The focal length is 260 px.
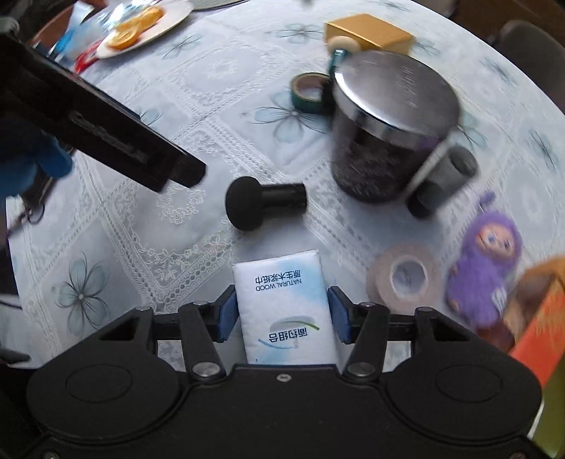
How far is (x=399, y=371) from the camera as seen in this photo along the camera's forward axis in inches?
2.09

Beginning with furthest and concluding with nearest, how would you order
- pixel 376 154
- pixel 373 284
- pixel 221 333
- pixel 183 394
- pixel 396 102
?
pixel 373 284 → pixel 376 154 → pixel 396 102 → pixel 221 333 → pixel 183 394

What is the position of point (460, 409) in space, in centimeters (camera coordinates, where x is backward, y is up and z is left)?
(-3.7, -3.7, -3.7)

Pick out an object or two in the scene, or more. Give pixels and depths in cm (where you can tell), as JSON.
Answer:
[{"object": "lace tablecloth", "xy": [198, 106]}, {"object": "purple plush toy", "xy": [486, 268], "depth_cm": 15.5}, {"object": "metal lid", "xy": [392, 131], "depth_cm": 12.2}, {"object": "black sponge applicator", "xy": [263, 203], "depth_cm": 18.5}, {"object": "beige tape roll", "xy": [404, 279], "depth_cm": 17.3}]

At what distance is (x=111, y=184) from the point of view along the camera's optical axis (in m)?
0.22

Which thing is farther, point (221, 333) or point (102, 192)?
point (102, 192)

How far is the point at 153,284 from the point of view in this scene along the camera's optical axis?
188mm

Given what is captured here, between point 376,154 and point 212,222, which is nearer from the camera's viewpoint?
point 376,154

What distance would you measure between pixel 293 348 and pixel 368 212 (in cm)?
12.6

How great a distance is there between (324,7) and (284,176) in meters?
0.38

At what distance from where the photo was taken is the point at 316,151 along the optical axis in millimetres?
223

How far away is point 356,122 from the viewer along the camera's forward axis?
0.14 meters

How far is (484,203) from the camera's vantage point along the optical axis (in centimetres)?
20.2

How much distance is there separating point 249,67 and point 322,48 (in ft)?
0.34

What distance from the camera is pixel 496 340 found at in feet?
0.46

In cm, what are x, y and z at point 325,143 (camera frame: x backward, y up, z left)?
(-22.6, 8.0, -3.5)

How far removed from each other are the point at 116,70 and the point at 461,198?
50.9 centimetres

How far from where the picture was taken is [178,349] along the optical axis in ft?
0.52
